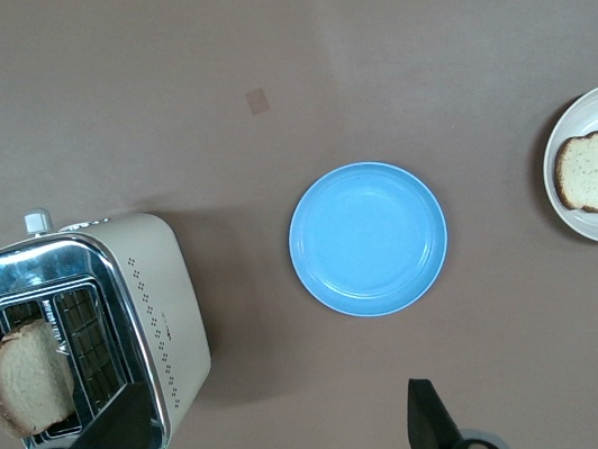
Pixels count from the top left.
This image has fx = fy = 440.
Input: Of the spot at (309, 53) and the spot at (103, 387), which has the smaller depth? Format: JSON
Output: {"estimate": "spot at (103, 387)"}
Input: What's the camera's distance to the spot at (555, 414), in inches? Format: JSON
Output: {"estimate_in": 23.2}
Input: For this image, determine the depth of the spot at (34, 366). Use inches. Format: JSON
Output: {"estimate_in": 16.4}
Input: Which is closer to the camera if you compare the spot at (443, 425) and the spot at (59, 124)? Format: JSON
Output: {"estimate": "spot at (443, 425)"}
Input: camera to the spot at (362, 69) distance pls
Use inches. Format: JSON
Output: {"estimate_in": 21.3}
